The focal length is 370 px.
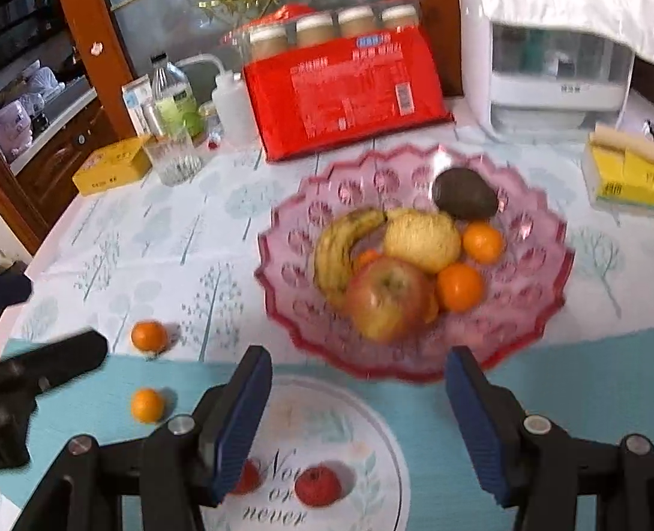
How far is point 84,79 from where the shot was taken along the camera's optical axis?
137.2 cm

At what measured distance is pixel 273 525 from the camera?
0.230 metres

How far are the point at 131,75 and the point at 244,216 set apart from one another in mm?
497

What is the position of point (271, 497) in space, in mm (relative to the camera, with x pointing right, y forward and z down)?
(-47, 246, 183)

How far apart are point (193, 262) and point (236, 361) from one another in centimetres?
16.1

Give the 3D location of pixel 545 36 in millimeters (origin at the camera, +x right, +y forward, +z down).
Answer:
(277, 345, -299)

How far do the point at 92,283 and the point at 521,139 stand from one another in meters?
0.667

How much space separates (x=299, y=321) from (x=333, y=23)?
435 mm

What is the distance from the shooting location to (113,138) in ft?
5.209

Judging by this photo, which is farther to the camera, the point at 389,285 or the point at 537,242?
the point at 537,242

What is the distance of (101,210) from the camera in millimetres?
582

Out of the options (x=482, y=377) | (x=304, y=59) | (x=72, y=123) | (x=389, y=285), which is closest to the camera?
(x=482, y=377)

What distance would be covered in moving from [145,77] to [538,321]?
2.653 feet

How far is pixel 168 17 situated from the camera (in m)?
0.554

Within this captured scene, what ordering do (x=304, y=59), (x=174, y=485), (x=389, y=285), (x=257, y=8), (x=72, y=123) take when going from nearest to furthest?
(x=174, y=485)
(x=389, y=285)
(x=304, y=59)
(x=257, y=8)
(x=72, y=123)

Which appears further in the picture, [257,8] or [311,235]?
[257,8]

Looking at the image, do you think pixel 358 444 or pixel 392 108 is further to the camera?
pixel 392 108

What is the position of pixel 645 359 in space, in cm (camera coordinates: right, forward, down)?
(29.3, 23.7, 9.1)

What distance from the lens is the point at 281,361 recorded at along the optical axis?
0.327 m

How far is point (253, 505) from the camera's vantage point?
0.243 meters

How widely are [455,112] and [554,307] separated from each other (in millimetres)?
446

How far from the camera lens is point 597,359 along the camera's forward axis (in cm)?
25.4

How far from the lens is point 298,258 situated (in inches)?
13.65
